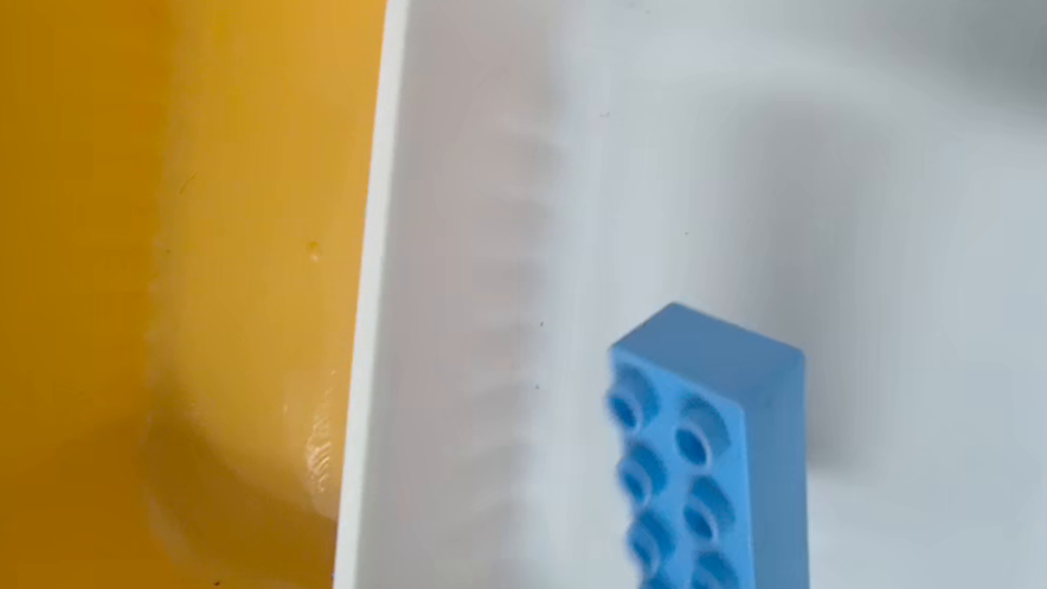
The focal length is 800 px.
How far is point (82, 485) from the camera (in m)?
0.269
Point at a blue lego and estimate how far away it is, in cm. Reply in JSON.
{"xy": [705, 398], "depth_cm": 14.4}
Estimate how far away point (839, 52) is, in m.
0.194
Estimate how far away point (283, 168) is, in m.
0.266
